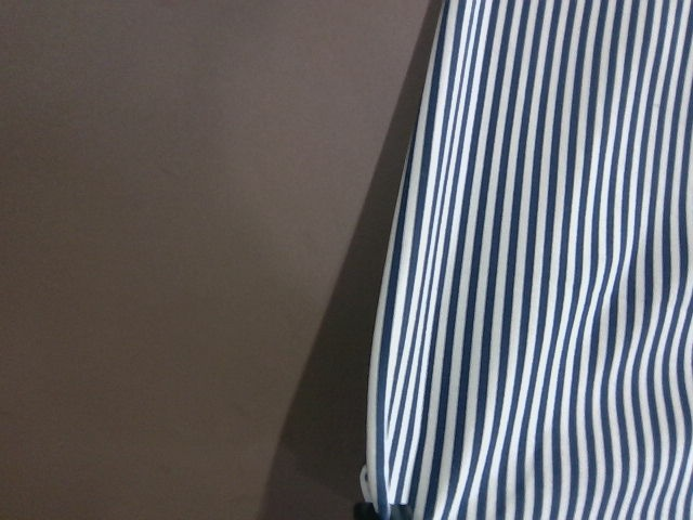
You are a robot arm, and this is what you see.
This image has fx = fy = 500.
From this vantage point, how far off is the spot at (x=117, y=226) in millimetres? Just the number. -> 194
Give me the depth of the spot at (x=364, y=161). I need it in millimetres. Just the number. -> 201
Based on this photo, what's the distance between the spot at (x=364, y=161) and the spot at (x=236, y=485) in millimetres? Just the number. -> 134
